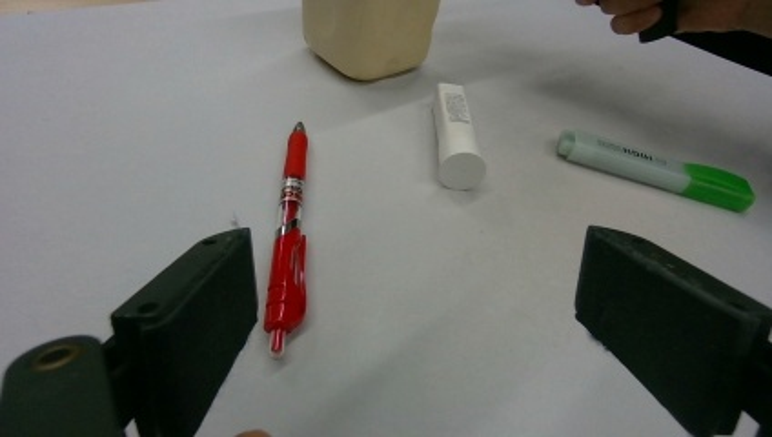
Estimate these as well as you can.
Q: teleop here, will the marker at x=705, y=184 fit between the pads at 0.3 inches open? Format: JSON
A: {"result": false}
